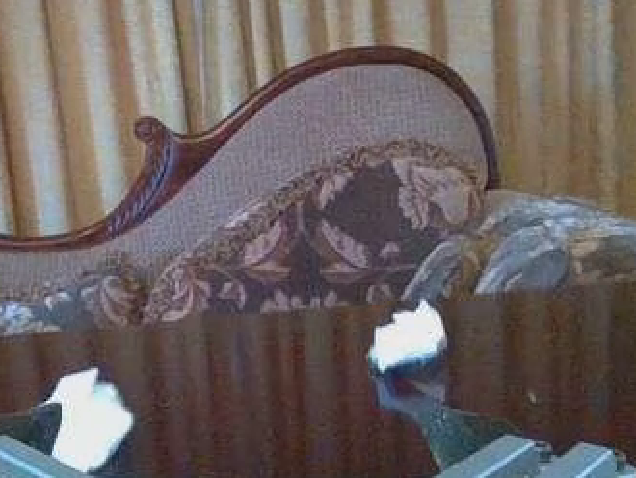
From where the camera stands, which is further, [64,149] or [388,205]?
[64,149]

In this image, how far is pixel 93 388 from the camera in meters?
0.394

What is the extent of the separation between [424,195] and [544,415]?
1143 millimetres

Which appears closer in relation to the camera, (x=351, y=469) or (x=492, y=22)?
(x=351, y=469)

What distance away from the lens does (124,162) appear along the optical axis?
2.270 meters

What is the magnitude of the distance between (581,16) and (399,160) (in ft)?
3.831

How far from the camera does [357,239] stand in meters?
1.548

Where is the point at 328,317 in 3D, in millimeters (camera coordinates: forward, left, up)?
(615, -7, -63)

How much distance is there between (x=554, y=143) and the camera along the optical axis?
8.144 ft

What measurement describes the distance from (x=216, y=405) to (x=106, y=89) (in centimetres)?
193.5

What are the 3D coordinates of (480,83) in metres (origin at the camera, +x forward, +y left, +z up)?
(2.380, -0.484, 0.470)

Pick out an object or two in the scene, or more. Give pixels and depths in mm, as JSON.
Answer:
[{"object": "scraps", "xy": [93, 419], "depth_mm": 386}]

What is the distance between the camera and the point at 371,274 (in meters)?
1.541

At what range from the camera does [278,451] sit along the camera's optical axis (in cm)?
39.8

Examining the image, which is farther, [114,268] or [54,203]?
[54,203]

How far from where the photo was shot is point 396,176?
156.0 cm

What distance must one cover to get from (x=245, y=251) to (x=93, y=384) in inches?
45.75

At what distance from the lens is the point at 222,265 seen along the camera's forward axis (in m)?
1.546
